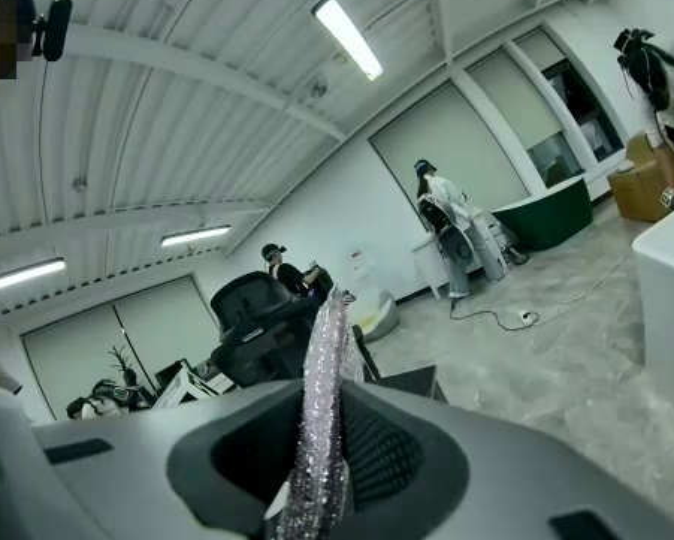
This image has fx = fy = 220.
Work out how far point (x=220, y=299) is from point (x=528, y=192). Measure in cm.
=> 380.4 centimeters
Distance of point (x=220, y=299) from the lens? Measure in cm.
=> 81.5 centimeters
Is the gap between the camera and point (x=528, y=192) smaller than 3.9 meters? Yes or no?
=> yes
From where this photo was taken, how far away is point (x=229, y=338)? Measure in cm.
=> 77.7 centimeters
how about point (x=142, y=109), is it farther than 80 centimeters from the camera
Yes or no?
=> yes
